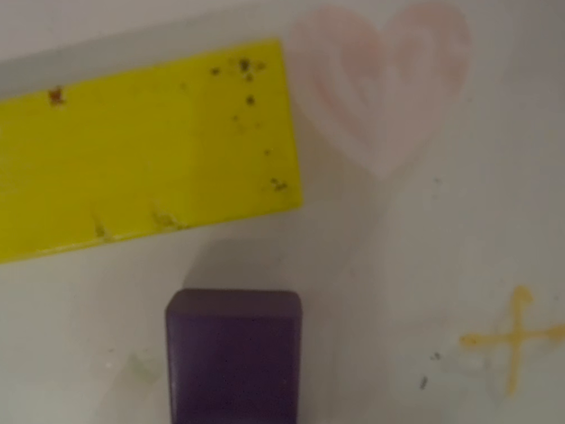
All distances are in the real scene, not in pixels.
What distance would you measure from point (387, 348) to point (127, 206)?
7.0 centimetres

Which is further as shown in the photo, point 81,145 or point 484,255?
point 484,255

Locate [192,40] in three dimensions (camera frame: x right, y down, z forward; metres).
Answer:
(-0.020, -0.033, 0.083)

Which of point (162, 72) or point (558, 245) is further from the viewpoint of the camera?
point (558, 245)

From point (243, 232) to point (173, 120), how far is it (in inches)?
1.17

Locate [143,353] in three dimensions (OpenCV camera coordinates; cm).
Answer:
(-3.7, 3.5, 9.4)

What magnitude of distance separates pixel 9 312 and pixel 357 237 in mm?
90

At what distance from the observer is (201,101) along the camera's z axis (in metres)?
0.07

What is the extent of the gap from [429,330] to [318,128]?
0.177 ft

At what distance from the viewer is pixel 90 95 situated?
0.07 meters

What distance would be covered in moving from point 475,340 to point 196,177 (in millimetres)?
78

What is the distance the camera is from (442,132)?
88mm

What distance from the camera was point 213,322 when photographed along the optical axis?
0.08 meters

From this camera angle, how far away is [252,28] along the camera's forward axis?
0.08 meters

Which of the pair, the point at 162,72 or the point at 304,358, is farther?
the point at 304,358

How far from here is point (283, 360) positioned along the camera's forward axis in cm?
7.7

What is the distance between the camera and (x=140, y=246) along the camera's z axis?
0.293 ft

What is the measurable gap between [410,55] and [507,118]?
0.081 ft

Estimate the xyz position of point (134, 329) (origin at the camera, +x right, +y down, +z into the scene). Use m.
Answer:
(-0.038, 0.028, 0.092)

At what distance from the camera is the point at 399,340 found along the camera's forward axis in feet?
0.32

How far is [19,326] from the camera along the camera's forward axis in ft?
0.30
